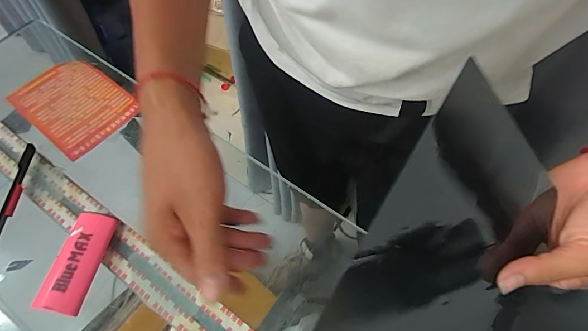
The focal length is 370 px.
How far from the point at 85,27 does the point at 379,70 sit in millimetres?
1272

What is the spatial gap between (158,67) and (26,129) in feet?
0.820

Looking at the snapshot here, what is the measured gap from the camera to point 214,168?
0.248 metres

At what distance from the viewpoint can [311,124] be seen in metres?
0.528

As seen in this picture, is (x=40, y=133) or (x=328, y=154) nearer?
(x=40, y=133)

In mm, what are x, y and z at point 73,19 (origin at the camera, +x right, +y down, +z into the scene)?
(-702, -461, 1187)

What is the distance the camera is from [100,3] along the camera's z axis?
4.540 feet

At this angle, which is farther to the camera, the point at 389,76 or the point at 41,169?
the point at 41,169

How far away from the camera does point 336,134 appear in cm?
49.9

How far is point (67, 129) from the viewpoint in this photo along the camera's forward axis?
0.413 meters

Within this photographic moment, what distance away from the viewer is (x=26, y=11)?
4.065 ft

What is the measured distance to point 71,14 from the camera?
117.4 centimetres

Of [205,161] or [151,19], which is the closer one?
[205,161]

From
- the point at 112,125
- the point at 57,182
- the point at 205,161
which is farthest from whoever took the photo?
the point at 112,125

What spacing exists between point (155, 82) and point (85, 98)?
0.240 meters

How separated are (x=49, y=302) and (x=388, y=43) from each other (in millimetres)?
339

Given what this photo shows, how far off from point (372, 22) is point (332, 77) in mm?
93

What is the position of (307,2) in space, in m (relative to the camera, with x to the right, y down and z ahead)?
(0.009, -0.116, 0.271)

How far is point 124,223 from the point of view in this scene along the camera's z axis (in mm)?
356

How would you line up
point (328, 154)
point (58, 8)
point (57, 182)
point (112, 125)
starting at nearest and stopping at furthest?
point (57, 182) → point (112, 125) → point (328, 154) → point (58, 8)

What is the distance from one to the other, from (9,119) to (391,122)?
437 mm

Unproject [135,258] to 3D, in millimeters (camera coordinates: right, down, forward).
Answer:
(-147, 87, 340)

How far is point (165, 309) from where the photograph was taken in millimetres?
315
